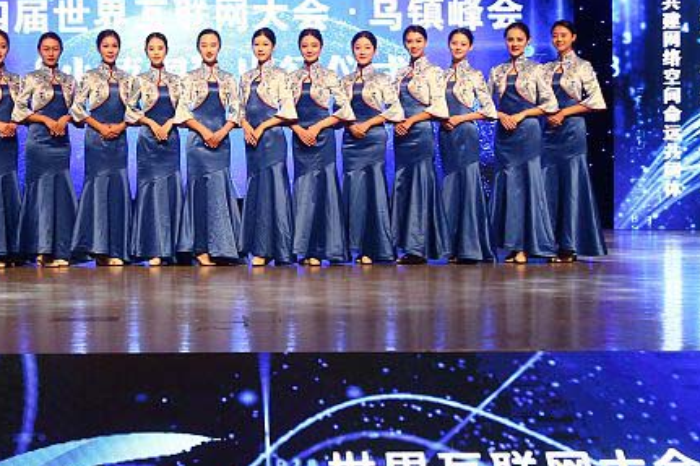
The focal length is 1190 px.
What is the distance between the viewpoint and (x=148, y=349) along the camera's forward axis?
3.27m

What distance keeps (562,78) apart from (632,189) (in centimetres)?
332

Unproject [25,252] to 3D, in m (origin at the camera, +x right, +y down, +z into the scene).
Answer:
(-1.98, 0.12, 7.13)

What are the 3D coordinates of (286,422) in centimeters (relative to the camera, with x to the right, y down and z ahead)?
(-15, 43, 272)

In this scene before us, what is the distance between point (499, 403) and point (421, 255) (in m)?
4.41

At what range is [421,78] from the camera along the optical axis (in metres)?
7.13

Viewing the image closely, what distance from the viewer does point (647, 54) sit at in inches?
398

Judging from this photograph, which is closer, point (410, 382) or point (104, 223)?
point (410, 382)

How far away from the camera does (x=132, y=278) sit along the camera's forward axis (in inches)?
241

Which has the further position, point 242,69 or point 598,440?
point 242,69

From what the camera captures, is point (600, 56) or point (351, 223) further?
point (600, 56)

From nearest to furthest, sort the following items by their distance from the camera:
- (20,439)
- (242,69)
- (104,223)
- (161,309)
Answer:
(20,439) < (161,309) < (104,223) < (242,69)

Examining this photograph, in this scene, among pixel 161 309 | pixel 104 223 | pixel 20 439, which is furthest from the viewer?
pixel 104 223

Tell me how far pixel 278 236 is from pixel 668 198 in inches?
170

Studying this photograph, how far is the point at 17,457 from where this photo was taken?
2.58 metres

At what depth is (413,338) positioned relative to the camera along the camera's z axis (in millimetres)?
3592

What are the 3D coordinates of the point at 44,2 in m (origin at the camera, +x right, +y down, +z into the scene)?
(-2.32, -1.76, 8.85)

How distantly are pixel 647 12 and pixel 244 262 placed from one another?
4578mm

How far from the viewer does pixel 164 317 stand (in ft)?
13.8

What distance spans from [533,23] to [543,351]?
21.3ft

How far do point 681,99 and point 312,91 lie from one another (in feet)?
14.0

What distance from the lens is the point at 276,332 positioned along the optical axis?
12.4 feet

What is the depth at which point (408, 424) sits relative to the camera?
109 inches
